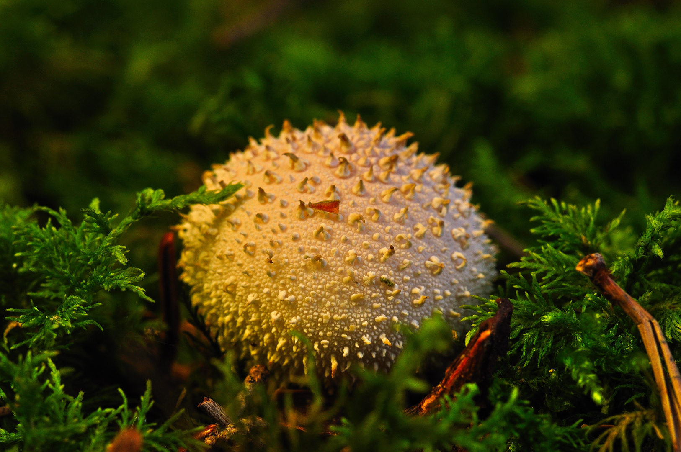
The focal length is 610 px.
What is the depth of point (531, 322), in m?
0.068
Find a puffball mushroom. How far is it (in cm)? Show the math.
Position in the image: (334, 247)
Edges: (181, 266), (483, 228)
Apparent size = sqrt((483 - 181)**2 + (266 - 228)**2) = 304 px
Actual size ~ 3.6 cm
Distance from the camera = focal length * actual size / apparent size = 610 * 3.6 / 304 = 7.2 cm
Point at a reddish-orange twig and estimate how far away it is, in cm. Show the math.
Position in the image: (473, 359)
Edges: (426, 414), (511, 305)
Apparent size = sqrt((511 - 426)**2 + (414 - 305)**2) = 138 px
Actual size ~ 1.5 cm
Distance from the camera = focal length * actual size / apparent size = 610 * 1.5 / 138 = 6.6 cm
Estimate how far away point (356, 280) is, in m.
0.067
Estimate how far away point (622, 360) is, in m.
0.065
